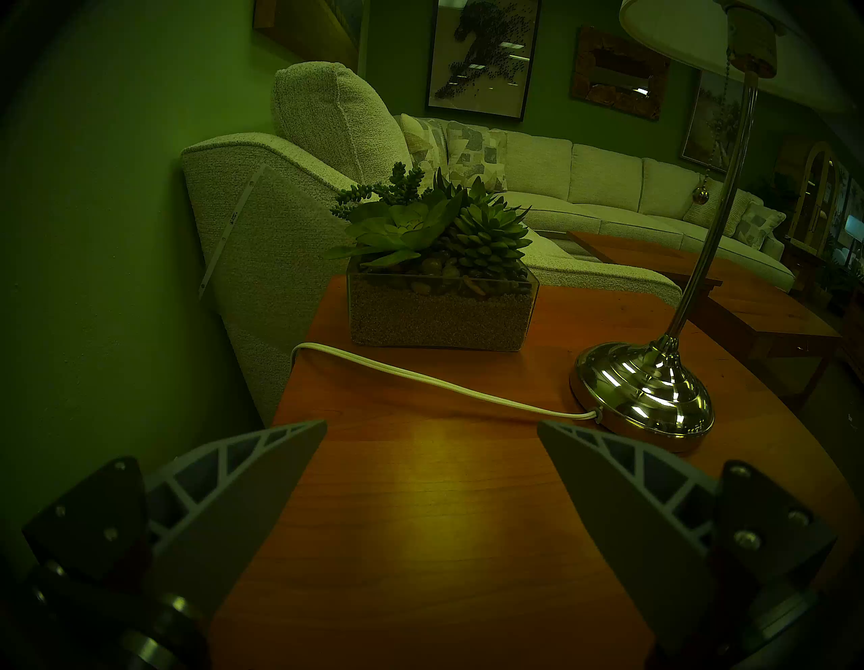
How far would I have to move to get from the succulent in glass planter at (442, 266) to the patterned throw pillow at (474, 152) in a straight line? They're about 79.0 inches apart.
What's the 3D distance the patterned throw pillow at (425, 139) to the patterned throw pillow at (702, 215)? They're about 96.3 inches apart.
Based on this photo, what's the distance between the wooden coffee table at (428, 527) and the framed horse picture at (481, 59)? It's about 117.7 inches.
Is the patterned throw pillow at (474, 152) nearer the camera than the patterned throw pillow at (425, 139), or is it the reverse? The nearer one is the patterned throw pillow at (425, 139).
